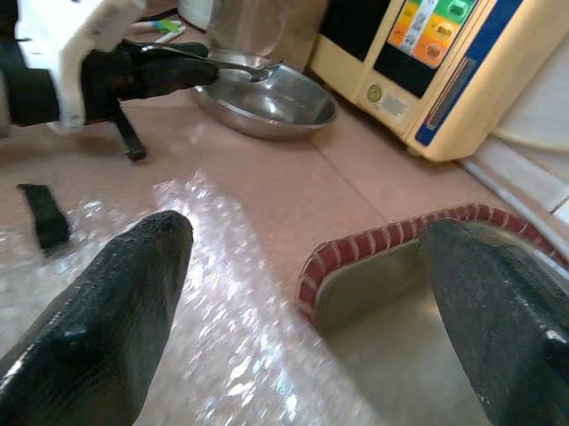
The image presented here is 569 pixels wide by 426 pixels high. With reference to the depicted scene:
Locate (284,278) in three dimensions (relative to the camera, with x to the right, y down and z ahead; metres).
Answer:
(0.000, 0.044, 0.213)

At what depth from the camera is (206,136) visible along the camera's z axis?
308 mm

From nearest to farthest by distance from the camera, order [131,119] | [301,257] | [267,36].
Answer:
1. [301,257]
2. [131,119]
3. [267,36]

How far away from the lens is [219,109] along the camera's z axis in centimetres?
31.9

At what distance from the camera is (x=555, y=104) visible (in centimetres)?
40.7

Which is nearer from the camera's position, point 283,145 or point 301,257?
point 301,257

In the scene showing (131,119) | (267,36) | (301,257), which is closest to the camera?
(301,257)

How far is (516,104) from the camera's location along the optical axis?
43.5cm

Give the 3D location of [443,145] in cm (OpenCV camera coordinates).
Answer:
(16.4, -6.2, 36.0)

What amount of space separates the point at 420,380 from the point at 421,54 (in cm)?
34.0

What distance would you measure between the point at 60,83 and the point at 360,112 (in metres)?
0.36

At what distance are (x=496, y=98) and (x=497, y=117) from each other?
46 mm

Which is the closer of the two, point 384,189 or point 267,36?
point 384,189

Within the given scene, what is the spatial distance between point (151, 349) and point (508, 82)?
39.0 centimetres

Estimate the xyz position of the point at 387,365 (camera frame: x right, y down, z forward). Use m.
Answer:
(0.111, 0.172, 0.374)

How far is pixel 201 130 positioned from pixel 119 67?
0.314 ft

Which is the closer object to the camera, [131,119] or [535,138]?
[131,119]

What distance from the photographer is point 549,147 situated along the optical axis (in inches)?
16.12

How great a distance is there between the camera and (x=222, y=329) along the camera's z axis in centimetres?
13.5

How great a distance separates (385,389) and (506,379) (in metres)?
0.34

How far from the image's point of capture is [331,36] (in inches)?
17.20

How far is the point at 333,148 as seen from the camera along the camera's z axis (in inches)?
14.44

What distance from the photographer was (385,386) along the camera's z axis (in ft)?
1.17
